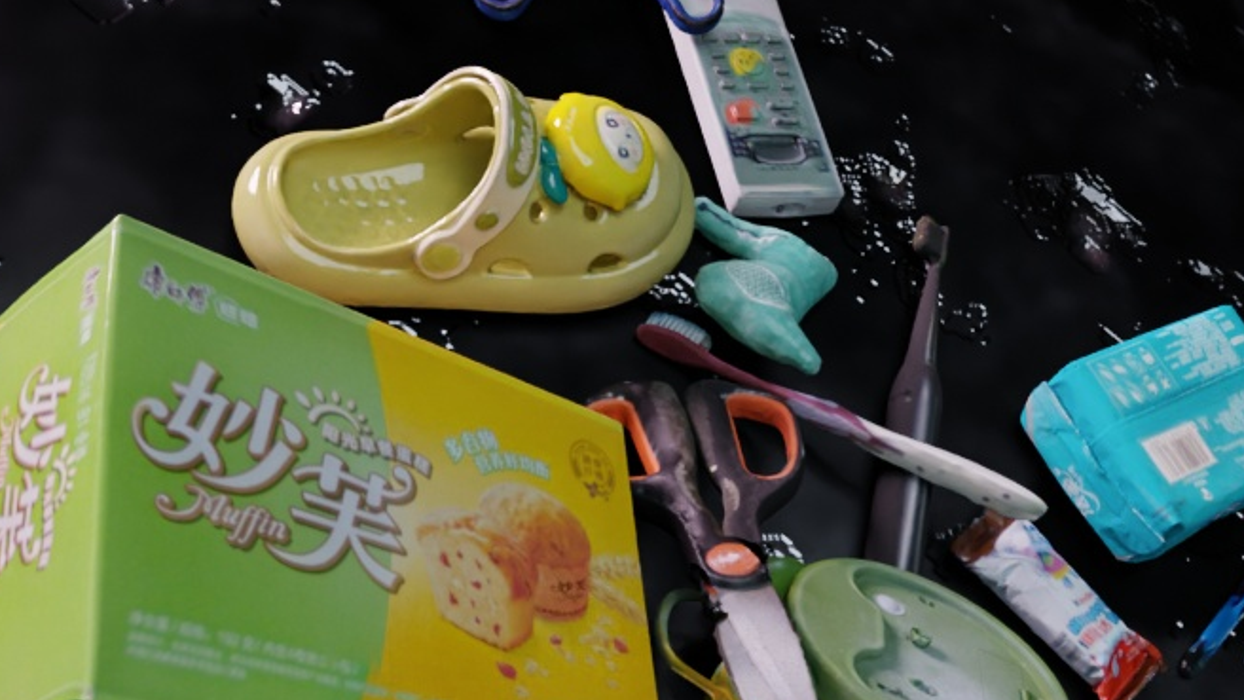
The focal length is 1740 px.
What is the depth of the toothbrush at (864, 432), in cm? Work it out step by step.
Edge pixels: (642, 324), (1043, 513)
True size across the view ≈ 18.6 cm
Size in pixels = √((1043 - 642)² + (513 - 324)²) = 443 px
Depth = focal length · true size / size in pixels = 1740 · 18.6 / 443 = 73.1 cm
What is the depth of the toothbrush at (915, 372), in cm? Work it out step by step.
Edge pixels: (937, 222), (890, 565)
True size across the view ≈ 15.2 cm
Size in pixels = √((937 - 890)² + (565 - 222)²) = 346 px
Depth = focal length · true size / size in pixels = 1740 · 15.2 / 346 = 76.4 cm
